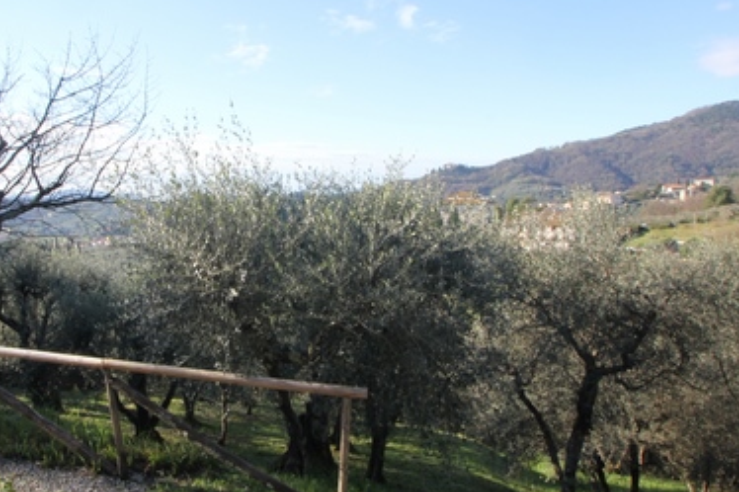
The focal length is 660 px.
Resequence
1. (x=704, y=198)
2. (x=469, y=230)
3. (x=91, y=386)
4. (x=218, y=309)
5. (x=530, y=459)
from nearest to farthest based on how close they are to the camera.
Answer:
(x=218, y=309) → (x=469, y=230) → (x=530, y=459) → (x=91, y=386) → (x=704, y=198)

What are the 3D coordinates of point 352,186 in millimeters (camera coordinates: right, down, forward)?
(-290, -909, 10150)

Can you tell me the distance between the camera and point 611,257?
36.0 ft

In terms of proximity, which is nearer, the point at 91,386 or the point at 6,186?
the point at 6,186

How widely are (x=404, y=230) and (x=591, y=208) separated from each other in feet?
13.5

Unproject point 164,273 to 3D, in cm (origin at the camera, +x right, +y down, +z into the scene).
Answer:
(-264, 36, 821)

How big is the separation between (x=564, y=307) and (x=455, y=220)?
7.34 ft

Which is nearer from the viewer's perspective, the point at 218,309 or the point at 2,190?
the point at 218,309

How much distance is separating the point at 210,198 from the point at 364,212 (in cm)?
213

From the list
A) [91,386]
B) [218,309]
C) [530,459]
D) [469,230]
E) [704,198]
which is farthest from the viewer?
[704,198]

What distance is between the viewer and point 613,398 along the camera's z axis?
13673 millimetres

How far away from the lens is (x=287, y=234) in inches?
346

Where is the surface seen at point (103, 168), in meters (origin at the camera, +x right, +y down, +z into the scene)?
(-4.71, -1.37, 11.11)

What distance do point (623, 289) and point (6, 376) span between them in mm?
13098

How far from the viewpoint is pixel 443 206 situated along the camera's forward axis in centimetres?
1048

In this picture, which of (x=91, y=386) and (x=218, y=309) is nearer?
(x=218, y=309)

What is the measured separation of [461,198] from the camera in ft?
40.5

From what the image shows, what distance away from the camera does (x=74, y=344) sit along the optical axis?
584 inches

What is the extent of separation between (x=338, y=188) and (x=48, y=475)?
5.75 m

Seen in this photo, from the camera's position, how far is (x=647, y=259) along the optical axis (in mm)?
11199

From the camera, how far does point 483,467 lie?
16134mm

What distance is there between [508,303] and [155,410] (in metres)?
6.45

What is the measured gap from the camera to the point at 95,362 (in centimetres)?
582
